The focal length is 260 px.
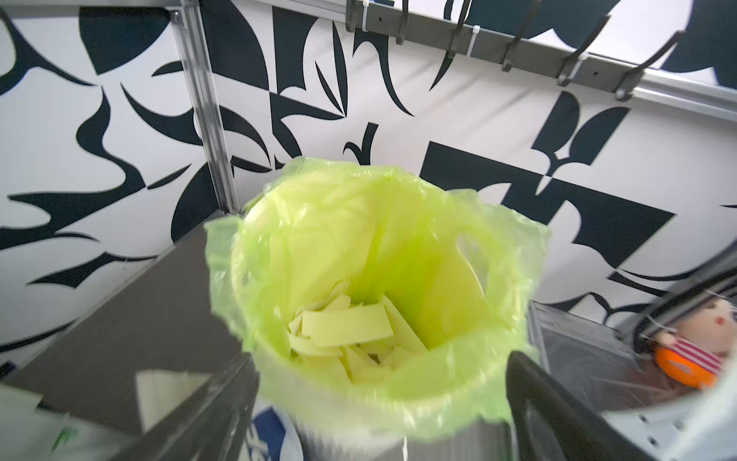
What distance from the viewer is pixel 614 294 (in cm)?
55.2

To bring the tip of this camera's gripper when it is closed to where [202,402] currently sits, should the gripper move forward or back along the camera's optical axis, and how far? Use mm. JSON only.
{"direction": "back", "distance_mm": 25}

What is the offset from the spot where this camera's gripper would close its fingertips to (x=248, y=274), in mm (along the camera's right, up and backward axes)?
(-94, 14, -96)

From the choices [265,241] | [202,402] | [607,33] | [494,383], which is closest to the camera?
[202,402]

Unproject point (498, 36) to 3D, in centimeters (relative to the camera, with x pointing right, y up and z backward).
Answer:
(16.4, 23.2, -34.4)

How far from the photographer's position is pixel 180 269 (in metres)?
0.525

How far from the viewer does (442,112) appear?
1.438 ft

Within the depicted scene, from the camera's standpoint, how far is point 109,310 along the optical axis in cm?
44.5

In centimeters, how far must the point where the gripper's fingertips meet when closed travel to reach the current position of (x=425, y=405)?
8.0

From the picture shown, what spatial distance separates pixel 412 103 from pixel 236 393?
447mm

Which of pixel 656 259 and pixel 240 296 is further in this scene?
pixel 656 259

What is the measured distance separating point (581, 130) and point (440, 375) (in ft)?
1.402

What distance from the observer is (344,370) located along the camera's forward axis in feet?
1.138

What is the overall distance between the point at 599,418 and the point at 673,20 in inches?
18.78

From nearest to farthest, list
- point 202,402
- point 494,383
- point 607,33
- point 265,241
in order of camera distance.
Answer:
point 202,402
point 494,383
point 265,241
point 607,33

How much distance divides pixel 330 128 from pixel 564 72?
1.225ft

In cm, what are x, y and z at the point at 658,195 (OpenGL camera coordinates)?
(46.6, 4.0, -42.4)

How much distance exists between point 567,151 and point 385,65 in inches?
12.83

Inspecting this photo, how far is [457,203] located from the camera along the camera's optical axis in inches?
11.53

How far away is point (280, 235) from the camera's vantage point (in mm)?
274

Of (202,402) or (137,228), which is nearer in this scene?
(202,402)

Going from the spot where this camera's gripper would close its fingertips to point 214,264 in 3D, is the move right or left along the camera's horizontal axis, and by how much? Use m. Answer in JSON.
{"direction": "left", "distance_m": 0.116}

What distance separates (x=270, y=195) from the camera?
0.859 feet

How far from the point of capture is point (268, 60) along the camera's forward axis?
0.468 m

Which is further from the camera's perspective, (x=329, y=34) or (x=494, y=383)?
(x=329, y=34)

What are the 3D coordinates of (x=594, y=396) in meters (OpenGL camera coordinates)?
(0.404, -0.303, -0.475)

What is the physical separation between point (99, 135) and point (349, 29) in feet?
1.364
